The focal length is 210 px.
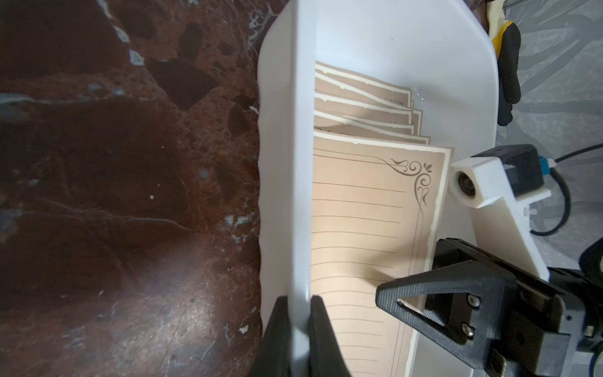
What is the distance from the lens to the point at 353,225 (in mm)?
169

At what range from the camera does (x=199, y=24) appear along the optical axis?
114 millimetres

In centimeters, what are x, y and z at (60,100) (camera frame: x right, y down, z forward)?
(-9.8, -3.4, 8.7)

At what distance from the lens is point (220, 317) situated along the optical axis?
13.3cm

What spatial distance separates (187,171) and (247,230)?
0.050m

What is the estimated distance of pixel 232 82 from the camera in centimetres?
12.7

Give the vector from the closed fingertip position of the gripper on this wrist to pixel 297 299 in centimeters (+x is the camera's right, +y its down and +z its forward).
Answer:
(-0.1, -1.2, -1.7)

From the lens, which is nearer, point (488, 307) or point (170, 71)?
point (170, 71)

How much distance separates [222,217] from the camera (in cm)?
12.9

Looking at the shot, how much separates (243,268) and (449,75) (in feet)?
0.760

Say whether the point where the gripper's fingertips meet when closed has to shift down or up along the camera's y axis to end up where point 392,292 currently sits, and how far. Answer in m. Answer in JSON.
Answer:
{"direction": "down", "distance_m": 0.022}

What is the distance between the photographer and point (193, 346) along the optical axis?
12.5 centimetres

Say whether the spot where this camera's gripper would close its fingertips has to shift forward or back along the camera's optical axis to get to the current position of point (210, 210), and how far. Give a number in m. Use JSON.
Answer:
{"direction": "forward", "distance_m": 0.030}

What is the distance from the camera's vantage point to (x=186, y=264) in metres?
0.119

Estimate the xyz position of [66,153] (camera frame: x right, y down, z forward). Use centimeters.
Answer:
(-9.9, -1.3, 8.9)

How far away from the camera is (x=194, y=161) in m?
0.118

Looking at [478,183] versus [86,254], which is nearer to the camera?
[86,254]

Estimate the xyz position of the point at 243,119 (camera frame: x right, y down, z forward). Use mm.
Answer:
(-35, -40, 133)

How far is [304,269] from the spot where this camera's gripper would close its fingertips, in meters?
0.027

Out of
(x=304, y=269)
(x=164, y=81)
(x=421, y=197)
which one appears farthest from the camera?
(x=421, y=197)

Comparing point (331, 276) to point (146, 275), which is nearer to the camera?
point (146, 275)

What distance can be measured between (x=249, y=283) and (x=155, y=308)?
5.3 centimetres

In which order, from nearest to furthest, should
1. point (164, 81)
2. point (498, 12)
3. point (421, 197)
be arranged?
1. point (164, 81)
2. point (421, 197)
3. point (498, 12)

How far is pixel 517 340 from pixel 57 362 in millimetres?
250

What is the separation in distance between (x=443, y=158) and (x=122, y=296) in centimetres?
22.5

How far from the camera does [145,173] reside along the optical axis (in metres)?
0.105

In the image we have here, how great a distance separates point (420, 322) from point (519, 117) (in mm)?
638
